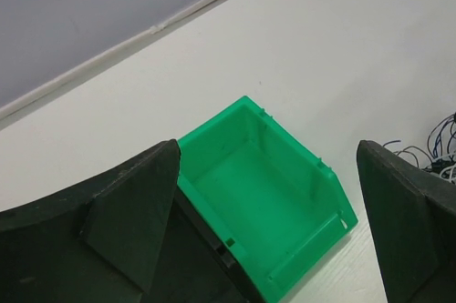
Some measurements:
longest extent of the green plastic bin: 7.1 inches
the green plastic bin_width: 4.7 inches
